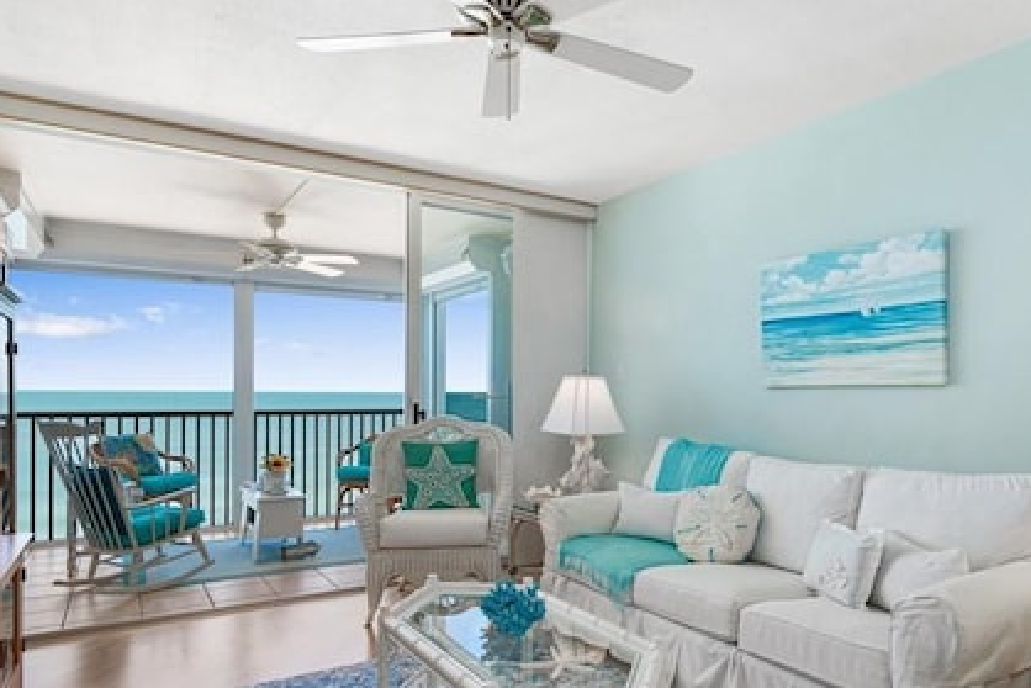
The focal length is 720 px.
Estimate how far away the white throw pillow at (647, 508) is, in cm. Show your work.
Endpoints: (617, 507), (676, 517)
True span ≈ 28.4 cm
Span in pixels = √((676 - 617)² + (517 - 507)²) = 60 px
Distance from the camera = focal length × true span / span in pixels = 720 × 28.4 / 60 = 340.8 cm
